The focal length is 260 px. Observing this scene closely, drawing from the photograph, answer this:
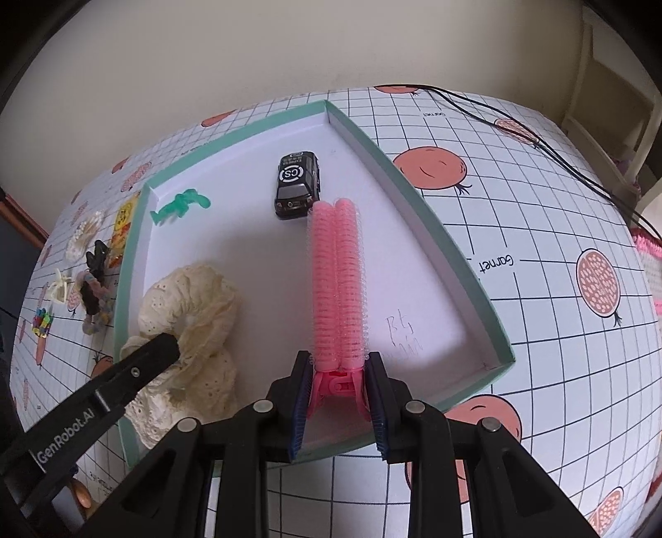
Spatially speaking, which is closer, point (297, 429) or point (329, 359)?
point (297, 429)

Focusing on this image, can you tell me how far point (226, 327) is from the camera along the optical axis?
0.136 m

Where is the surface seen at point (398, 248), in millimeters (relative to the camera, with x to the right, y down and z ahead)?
(41, -28, 159)

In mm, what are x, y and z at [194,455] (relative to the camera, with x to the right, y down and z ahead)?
(-40, 46, 53)

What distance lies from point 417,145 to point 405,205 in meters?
0.103

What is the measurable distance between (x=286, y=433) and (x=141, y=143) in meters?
0.620

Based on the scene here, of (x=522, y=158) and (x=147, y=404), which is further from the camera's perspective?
(x=522, y=158)

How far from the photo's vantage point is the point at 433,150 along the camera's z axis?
202 millimetres

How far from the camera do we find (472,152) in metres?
0.196

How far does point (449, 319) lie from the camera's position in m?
0.135

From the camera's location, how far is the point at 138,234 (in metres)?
0.190

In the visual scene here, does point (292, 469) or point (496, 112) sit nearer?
point (292, 469)

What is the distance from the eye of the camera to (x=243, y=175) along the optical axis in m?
0.218

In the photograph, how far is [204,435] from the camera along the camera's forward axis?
64mm

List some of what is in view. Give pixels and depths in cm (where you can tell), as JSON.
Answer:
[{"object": "cream lace scrunchie", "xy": [192, 306]}, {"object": "green-rimmed tray", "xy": [413, 186]}, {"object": "pink hair roller clip", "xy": [337, 282], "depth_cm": 11.2}, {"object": "black toy car", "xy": [297, 184], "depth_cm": 15.9}]

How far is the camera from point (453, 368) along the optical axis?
12.3cm

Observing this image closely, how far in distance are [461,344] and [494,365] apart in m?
0.023

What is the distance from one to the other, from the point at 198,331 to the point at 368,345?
0.093 meters
